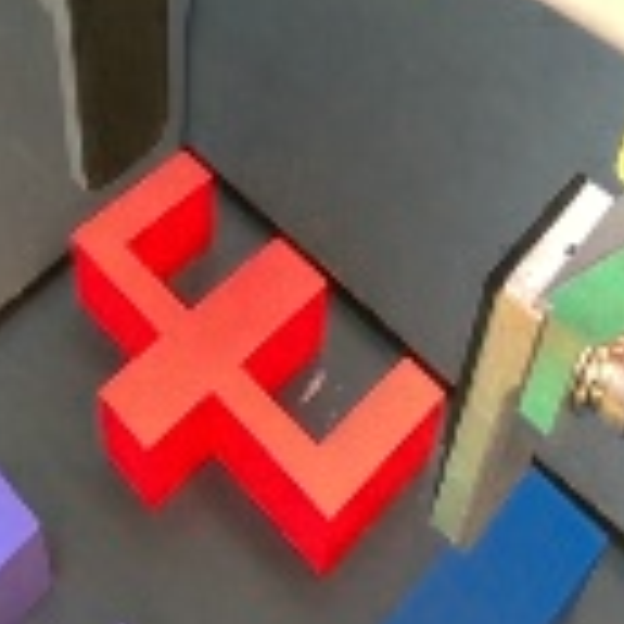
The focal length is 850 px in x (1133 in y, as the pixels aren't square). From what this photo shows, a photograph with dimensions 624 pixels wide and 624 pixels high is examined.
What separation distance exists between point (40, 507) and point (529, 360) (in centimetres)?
25.3

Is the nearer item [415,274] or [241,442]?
[241,442]

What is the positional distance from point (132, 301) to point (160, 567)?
0.280 ft

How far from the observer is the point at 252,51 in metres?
0.43

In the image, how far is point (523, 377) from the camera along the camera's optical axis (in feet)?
0.41

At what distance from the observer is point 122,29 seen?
0.16 metres

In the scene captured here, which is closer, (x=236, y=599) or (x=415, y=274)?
(x=236, y=599)

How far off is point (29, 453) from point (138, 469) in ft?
0.17

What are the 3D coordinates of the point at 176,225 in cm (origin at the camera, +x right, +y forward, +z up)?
(-6.3, 39.4, 2.9)

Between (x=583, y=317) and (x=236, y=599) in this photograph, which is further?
(x=236, y=599)

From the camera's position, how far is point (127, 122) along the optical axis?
0.17m

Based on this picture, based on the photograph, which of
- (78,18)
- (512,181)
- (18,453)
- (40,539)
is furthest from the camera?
(512,181)

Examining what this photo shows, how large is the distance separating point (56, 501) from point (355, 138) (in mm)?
183

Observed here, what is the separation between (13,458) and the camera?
34.0 centimetres

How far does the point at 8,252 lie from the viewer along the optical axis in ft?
1.24

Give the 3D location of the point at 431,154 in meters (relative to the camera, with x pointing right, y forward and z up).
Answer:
(0.051, 0.387, 0.050)

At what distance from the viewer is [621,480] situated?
1.112ft

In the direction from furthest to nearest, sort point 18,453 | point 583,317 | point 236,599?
point 18,453
point 236,599
point 583,317

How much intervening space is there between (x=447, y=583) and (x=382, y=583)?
0.04 metres

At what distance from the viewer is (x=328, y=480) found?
0.31 metres

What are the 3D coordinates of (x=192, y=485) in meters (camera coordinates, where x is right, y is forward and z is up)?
(-0.049, 0.340, -0.053)

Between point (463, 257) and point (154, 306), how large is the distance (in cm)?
13.2

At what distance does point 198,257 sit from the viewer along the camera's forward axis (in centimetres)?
41.3
